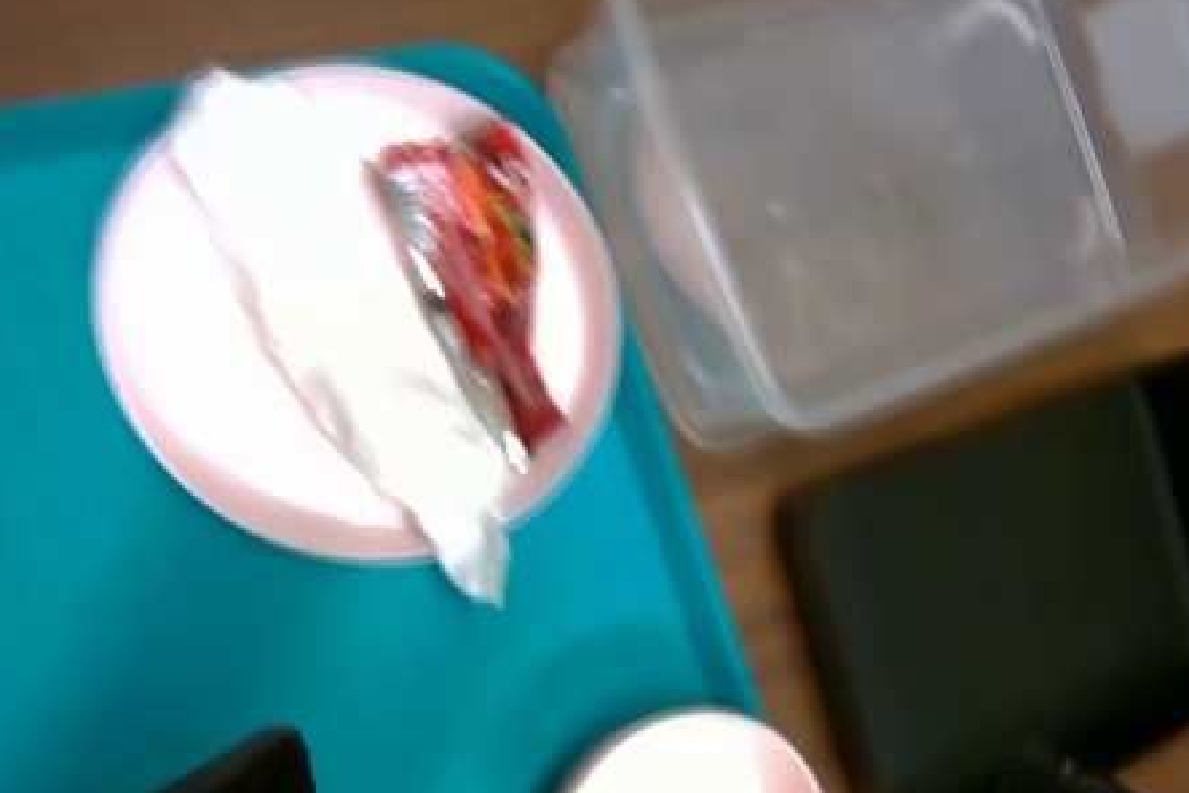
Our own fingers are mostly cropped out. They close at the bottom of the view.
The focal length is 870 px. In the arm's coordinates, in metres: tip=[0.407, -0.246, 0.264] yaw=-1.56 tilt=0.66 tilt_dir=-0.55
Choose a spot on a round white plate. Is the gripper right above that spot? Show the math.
Round white plate: at (226, 432)
Where the gripper would land: (397, 605)
Error right in the picture ≈ -0.063 m
Error up in the picture ≈ 0.063 m
Picture right, in the arm's axes = (cos(yaw), sin(yaw)) = (cos(-1.56), sin(-1.56)) = (0.011, -1.000)
Picture up, in the arm's axes = (-sin(yaw), cos(yaw)) = (1.000, 0.011)
Move = error right × picture right + error up × picture up = -0.063 × (0.011, -1.000) + 0.063 × (1.000, 0.011) = (0.062, 0.064) m
Target = tip + move = (0.407, -0.246) + (0.062, 0.064) = (0.469, -0.182) m
Length of the move = √(0.062² + 0.064²) = 0.089 m
Lined up (within 0.02 m)? 0.089 ≥ 0.02, so no
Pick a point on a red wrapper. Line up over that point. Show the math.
Red wrapper: at (459, 183)
Where the gripper would land: (397, 605)
Error right in the picture ≈ 0.015 m
Error up in the picture ≈ 0.165 m
Picture right, in the arm's axes = (cos(yaw), sin(yaw)) = (cos(-1.56), sin(-1.56)) = (0.011, -1.000)
Picture up, in the arm's axes = (-sin(yaw), cos(yaw)) = (1.000, 0.011)
Move = error right × picture right + error up × picture up = 0.015 × (0.011, -1.000) + 0.165 × (1.000, 0.011) = (0.165, -0.013) m
Target = tip + move = (0.407, -0.246) + (0.165, -0.013) = (0.572, -0.259) m
Length of the move = √(0.165² + (-0.013)²) = 0.166 m
Lined up before moving (within 0.02 m)? 0.166 ≥ 0.02, so no
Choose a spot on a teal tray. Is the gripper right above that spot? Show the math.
Teal tray: at (60, 633)
Where the gripper would land: (397, 605)
Error right in the picture ≈ -0.114 m
Error up in the picture ≈ -0.009 m
Picture right, in the arm's axes = (cos(yaw), sin(yaw)) = (cos(-1.56), sin(-1.56)) = (0.011, -1.000)
Picture up, in the arm's axes = (-sin(yaw), cos(yaw)) = (1.000, 0.011)
Move = error right × picture right + error up × picture up = -0.114 × (0.011, -1.000) + (-0.009) × (1.000, 0.011) = (-0.010, 0.114) m
Target = tip + move = (0.407, -0.246) + (-0.010, 0.114) = (0.397, -0.132) m
Length of the move = √((-0.010)² + 0.114²) = 0.114 m
Lined up (within 0.02 m)? 0.114 ≥ 0.02, so no
